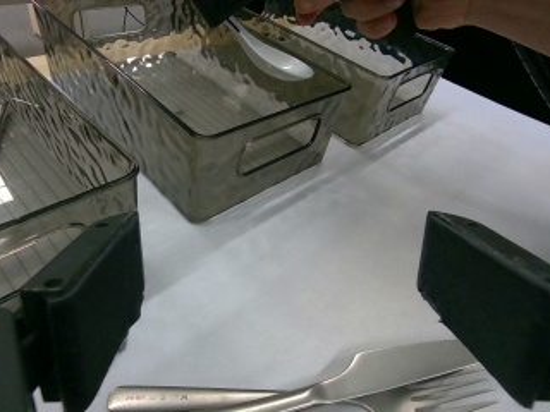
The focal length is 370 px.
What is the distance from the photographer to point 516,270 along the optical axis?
0.235 feet

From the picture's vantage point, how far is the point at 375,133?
39.2 cm

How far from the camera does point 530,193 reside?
38.4 centimetres

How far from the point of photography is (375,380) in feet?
0.648

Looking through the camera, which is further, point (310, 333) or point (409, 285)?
point (409, 285)

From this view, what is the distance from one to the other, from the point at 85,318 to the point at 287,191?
254 millimetres

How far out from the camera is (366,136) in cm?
37.9

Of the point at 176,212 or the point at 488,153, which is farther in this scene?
the point at 488,153

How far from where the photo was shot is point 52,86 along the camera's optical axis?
0.737 feet

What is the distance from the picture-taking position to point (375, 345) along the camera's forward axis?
8.92 inches

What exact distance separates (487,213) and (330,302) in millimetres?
193

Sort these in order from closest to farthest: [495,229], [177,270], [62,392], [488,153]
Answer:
[62,392] → [177,270] → [495,229] → [488,153]

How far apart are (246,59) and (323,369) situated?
0.294m

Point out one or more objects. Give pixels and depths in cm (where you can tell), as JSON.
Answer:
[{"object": "spoon", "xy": [275, 57], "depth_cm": 34.3}, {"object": "fork", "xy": [421, 399]}]

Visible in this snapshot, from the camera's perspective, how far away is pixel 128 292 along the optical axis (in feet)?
0.279

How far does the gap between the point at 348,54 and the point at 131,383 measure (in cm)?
46.6

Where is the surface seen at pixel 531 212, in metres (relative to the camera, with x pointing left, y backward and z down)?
(-0.238, -0.360, 0.006)

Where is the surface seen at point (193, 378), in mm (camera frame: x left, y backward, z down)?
(43, -191, 90)
